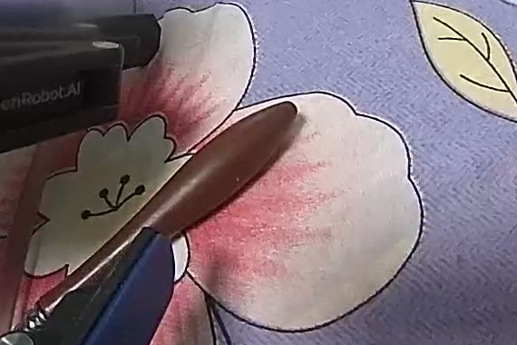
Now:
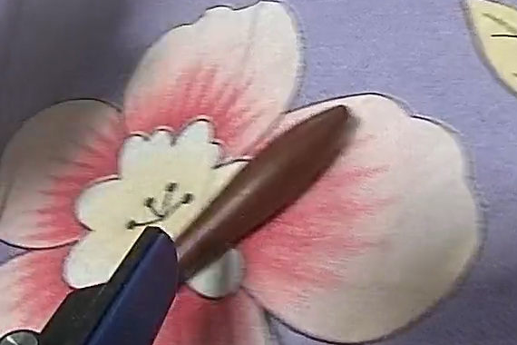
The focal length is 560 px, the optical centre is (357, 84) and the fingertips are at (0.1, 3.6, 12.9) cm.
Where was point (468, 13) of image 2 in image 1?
[417, 16]
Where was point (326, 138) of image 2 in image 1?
[273, 134]
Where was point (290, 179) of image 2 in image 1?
[237, 172]
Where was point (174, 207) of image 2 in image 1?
[126, 198]
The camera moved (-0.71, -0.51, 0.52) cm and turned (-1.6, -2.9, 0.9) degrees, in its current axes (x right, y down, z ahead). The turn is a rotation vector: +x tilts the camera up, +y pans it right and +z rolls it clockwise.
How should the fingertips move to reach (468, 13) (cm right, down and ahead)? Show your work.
Match in image 1: (417, 16)
Lens distortion: too large to triangulate
Depth ≈ 18.6 cm
Right of the camera = (x − centre x) × depth / focal length = (468 − 357) × 18.6 / 560 = 3.7 cm
Down from the camera = (y − centre y) × depth / focal length = (13 − 84) × 18.6 / 560 = -2.4 cm
From the fingertips = (right, down, depth) − fingertips = (3.7, -2.4, 18.6) − (0.1, 3.6, 12.9) = (3.6, -6.0, 5.7) cm
Is that point where the fingertips would close? no
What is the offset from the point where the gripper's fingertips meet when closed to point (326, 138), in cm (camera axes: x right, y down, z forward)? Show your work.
Match in image 1: (273, 134)
Lens distortion: small
With the camera's turn undone = (273, 134) rotated by (1.6, 2.9, -0.9) degrees = (303, 119)
Disparity in x = 303 − 326 = -23 px
Pixels from centre = 303 − 357 = -54 px
Depth = (focal length × move right − pixels from centre × move ahead) / disparity = (560 × (-0.71) − (-54) × 0.52) / (-23) = (-397.6 − (-28.08)) / (-23) = -369.52 / (-23) = 16.1 cm
Right of the camera = (x − centre x) × depth / focal length = (326 − 357) × 16.1 / 560 = -0.9 cm
Down from the camera = (y − centre y) × depth / focal length = (138 − 84) × 16.1 / 560 = 1.6 cm
From the fingertips = (right, down, depth) − fingertips = (-0.9, 1.6, 16.1) − (0.1, 3.6, 12.9) = (-1.0, -2.0, 3.2) cm
Is that point where the fingertips would close? no
